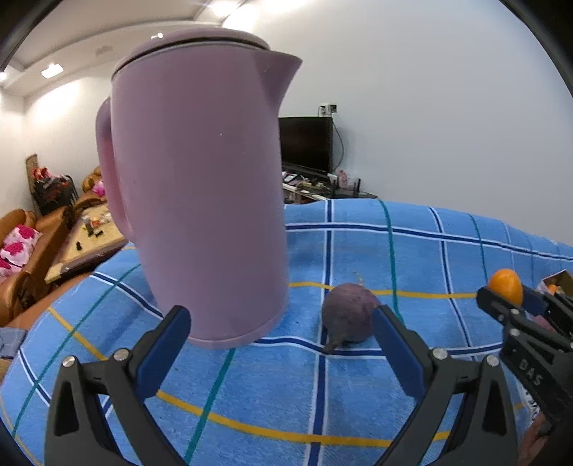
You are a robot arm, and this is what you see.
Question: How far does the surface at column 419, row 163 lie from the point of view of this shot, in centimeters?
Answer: About 110.8 cm

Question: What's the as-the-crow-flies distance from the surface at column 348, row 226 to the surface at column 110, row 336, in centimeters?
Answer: About 29.1 cm

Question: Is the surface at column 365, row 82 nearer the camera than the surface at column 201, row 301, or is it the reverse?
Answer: The surface at column 201, row 301

